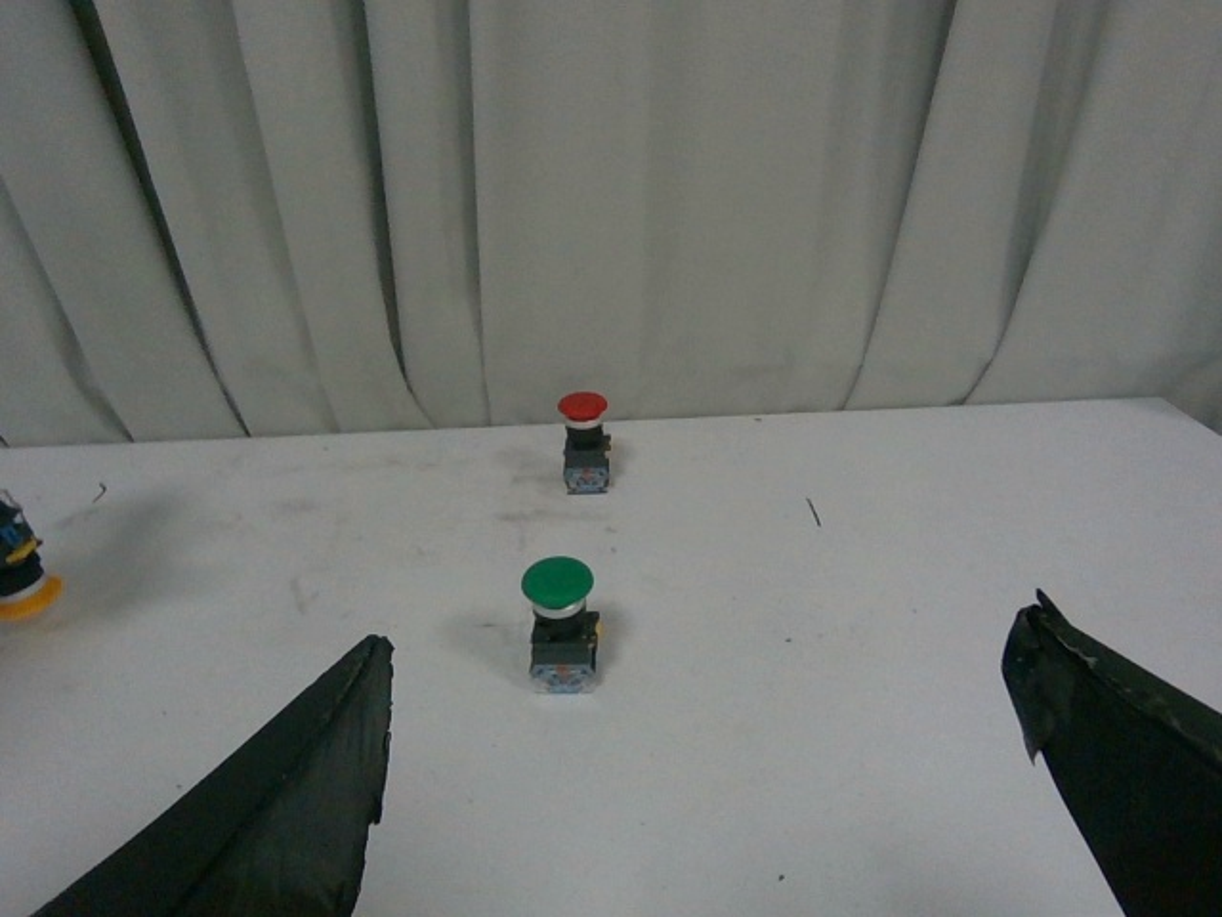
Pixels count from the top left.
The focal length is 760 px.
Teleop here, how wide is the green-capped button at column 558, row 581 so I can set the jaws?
4 cm

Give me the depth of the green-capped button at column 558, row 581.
40 cm

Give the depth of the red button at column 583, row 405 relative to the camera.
58 cm

